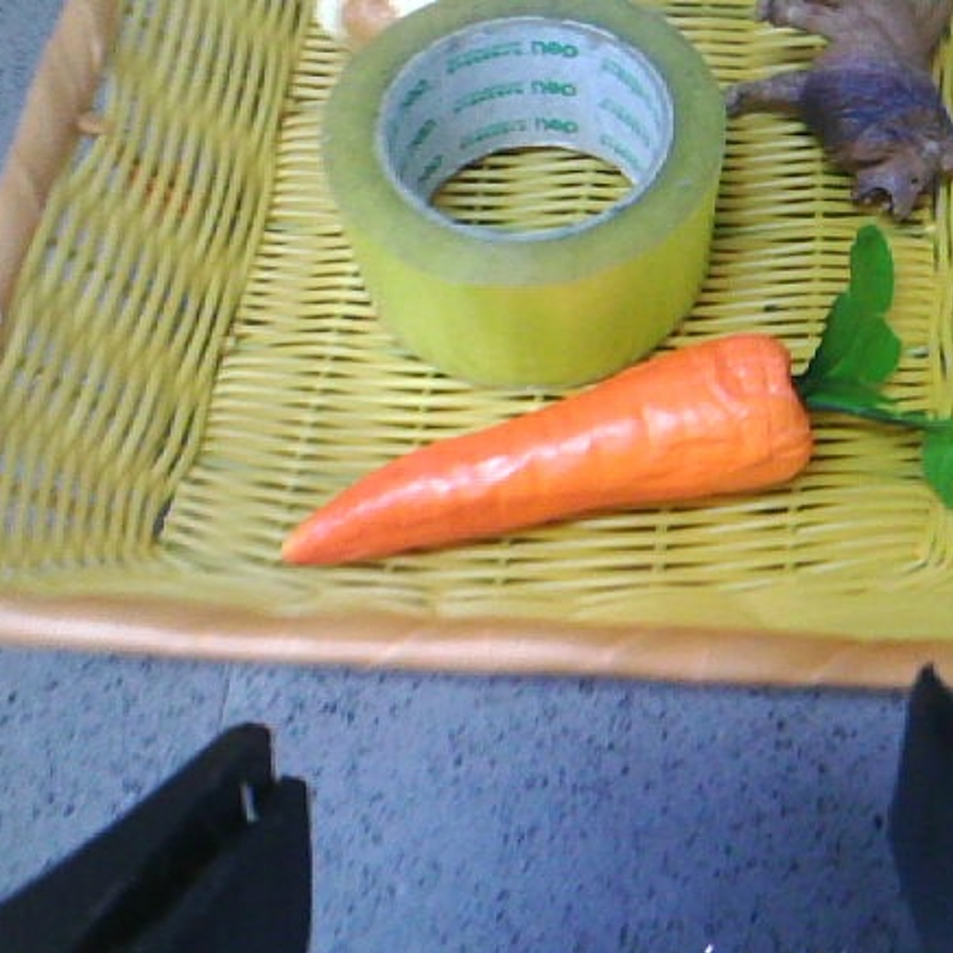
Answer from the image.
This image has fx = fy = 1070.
Is the gripper positioned left of the orange toy carrot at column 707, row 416?
yes

Relative to the gripper's fingertips, which is closer, the brown toy animal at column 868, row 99 or the yellow basket at column 169, row 370?
the yellow basket

which direction does the tape need to go to line up with the gripper, right or left as seen in the picture?
right

can you tell me if the tape is down or up from the orange toy carrot in the picture?
up

